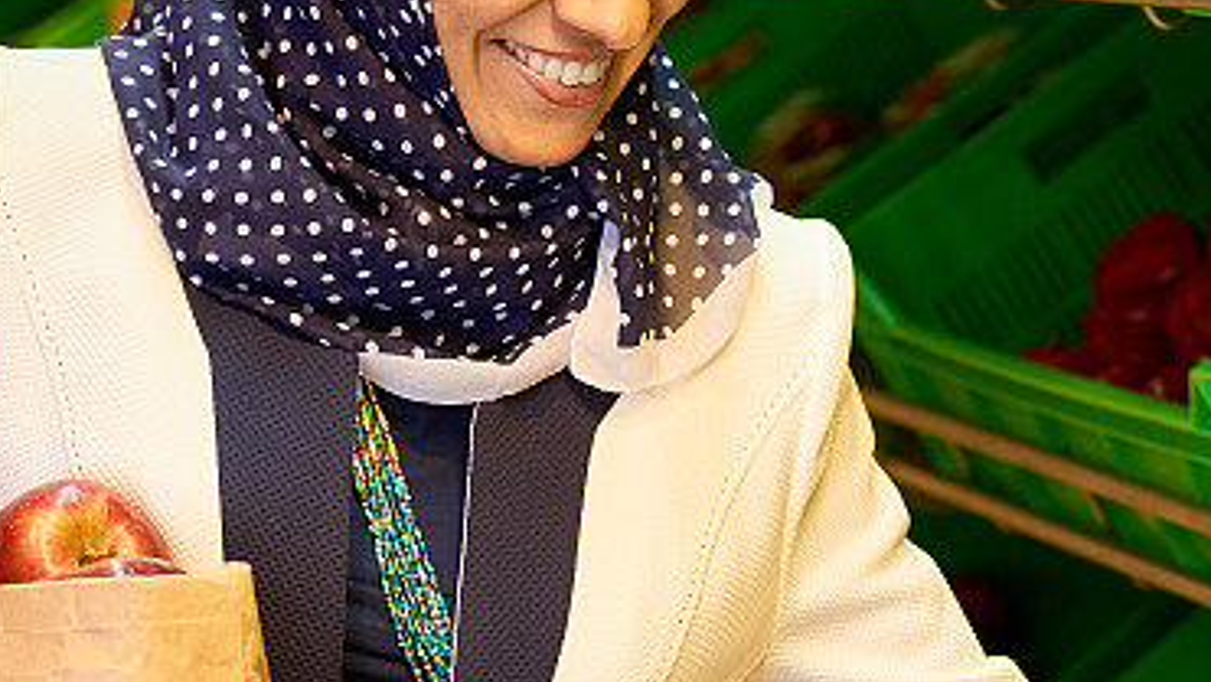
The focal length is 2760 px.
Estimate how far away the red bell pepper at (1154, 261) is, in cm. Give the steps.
Edges: (1094, 299), (1195, 226)
Physical size ≈ 13.4 cm
Size in pixels = √((1195 - 1094)² + (299 - 226)²) = 125 px
Depth = focal length × physical size / size in pixels = 2760 × 13.4 / 125 = 295.9 cm
